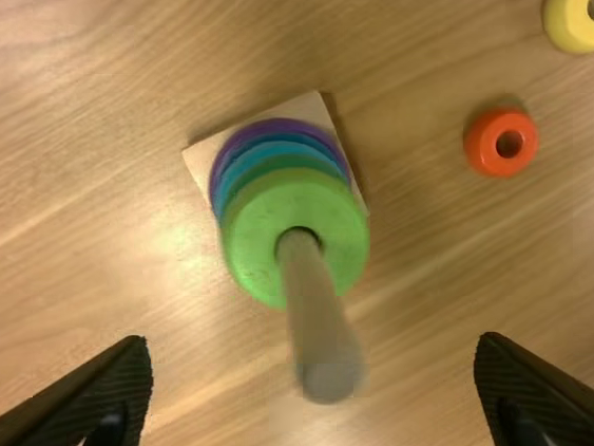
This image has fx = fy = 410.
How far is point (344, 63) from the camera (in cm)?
24.3
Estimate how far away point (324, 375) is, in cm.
8.4
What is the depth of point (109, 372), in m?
0.076
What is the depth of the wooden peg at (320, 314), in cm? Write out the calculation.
Actual span ≈ 1.4 cm
Edges: (288, 320), (344, 310)
Span in the image = sqrt((344 - 288)^2 + (320 - 310)^2) = 57 px
Distance from the camera = focal length * actual span / span in the image = 410 * 1.4 / 57 = 10.1 cm
